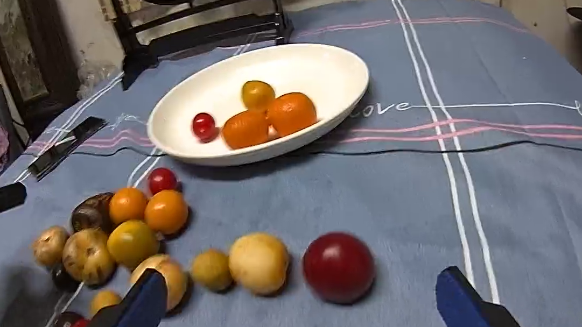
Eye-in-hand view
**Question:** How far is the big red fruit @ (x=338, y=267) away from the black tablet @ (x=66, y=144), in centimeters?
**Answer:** about 49.1 cm

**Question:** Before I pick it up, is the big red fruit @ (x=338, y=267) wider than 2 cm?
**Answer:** yes

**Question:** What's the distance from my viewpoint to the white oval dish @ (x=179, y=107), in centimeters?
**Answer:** about 40.2 cm

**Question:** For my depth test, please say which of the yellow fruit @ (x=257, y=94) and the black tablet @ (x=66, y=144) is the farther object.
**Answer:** the black tablet

